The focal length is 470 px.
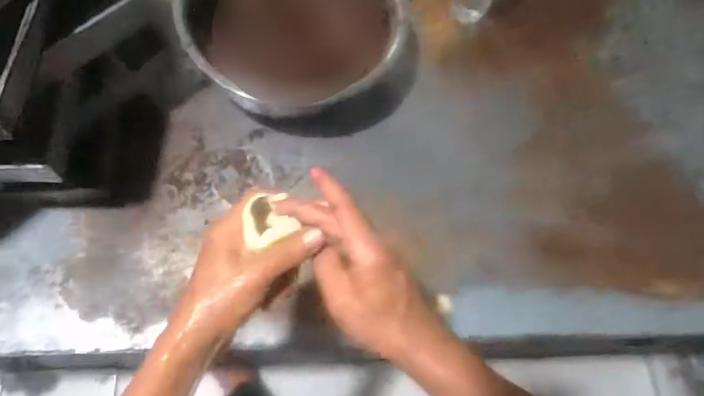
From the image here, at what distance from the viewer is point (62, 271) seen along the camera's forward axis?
2.042 feet

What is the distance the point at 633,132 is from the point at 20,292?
1006 millimetres

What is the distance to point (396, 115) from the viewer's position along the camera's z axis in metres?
0.857

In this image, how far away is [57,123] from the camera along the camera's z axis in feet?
1.807

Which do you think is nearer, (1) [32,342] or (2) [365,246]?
(2) [365,246]

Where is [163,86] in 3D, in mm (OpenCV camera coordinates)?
(-311, -183, 728)

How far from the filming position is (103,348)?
610 mm

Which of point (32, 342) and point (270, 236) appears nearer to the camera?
point (270, 236)

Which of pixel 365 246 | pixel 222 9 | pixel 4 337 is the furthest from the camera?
pixel 222 9

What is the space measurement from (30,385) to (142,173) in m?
0.967

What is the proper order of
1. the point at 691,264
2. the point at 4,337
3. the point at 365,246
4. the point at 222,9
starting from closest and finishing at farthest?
the point at 365,246
the point at 4,337
the point at 222,9
the point at 691,264

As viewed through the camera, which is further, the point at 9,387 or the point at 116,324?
the point at 9,387

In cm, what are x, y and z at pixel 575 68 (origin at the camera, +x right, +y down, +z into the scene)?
(39.6, -23.8, 92.1)

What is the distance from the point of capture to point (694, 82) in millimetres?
1125

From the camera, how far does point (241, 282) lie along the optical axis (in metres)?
0.362

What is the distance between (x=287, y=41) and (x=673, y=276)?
0.773m

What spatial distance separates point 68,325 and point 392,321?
0.494m

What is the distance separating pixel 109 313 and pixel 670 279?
919 millimetres

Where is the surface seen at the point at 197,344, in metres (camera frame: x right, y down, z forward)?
(-0.118, 0.110, 0.348)

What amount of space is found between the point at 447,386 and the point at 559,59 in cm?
75.7

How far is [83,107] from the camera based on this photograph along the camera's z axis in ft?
1.935

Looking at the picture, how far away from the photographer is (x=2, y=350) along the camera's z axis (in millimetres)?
584

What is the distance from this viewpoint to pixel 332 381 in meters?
1.424
